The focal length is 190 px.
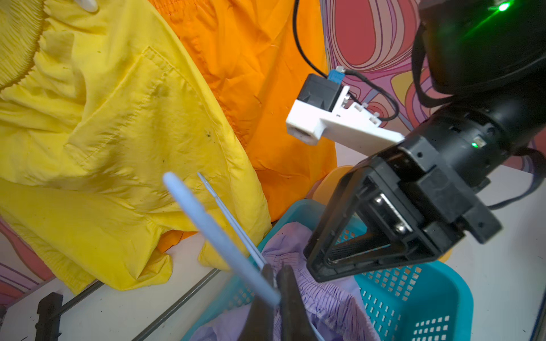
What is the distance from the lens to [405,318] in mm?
293

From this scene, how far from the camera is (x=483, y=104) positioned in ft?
0.43

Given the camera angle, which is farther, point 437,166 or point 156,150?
point 156,150

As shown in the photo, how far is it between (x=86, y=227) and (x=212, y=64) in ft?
1.21

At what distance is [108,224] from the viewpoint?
0.36 m

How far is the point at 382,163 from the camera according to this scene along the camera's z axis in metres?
0.12

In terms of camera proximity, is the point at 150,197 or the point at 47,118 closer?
the point at 47,118

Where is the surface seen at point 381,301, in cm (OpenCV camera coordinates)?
(18.1, 20.9, 31.9)

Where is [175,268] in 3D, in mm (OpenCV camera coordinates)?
(-230, 220, 447)

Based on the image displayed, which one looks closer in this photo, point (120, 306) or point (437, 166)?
point (437, 166)

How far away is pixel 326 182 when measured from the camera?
46.4 centimetres

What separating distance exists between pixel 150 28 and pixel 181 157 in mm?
138

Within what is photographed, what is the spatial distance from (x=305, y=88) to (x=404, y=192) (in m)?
0.10

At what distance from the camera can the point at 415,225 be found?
117 mm

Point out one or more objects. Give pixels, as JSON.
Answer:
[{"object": "pale hanger", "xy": [200, 215]}]

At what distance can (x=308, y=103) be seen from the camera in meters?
0.15

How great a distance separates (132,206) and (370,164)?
0.37 meters

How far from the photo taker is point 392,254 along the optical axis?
125mm
